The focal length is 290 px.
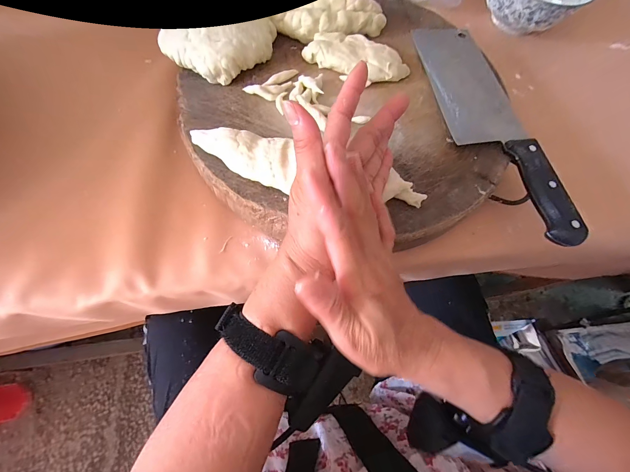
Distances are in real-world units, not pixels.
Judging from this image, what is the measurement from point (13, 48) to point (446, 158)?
22.64 inches

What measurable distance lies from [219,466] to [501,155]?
1.147 ft

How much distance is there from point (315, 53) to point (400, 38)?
0.117 metres

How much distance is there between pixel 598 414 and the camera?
20.2 centimetres

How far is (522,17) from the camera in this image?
1.322 feet

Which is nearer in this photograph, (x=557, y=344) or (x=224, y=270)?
(x=224, y=270)

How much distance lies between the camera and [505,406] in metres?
0.196

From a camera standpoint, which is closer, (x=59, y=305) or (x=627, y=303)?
(x=59, y=305)

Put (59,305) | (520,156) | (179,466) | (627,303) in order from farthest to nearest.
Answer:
1. (627,303)
2. (520,156)
3. (59,305)
4. (179,466)

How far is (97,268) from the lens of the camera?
26.2 centimetres

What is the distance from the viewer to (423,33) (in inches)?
14.27

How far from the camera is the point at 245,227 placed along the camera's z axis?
0.950 ft

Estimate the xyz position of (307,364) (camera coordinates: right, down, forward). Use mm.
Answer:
(-5, 95, 218)

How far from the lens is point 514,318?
99.6cm

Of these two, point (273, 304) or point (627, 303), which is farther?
point (627, 303)

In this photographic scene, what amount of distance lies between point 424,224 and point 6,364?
3.250 feet

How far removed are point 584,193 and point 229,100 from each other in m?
0.464

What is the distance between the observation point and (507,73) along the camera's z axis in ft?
1.400

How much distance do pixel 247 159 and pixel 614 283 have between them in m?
1.420

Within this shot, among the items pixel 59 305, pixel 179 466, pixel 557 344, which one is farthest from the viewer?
pixel 557 344

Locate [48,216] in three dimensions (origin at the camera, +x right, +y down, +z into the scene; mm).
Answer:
(-248, -18, 274)

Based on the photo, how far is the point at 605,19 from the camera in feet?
1.613

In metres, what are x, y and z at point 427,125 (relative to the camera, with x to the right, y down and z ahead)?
(0.118, -0.116, 0.309)
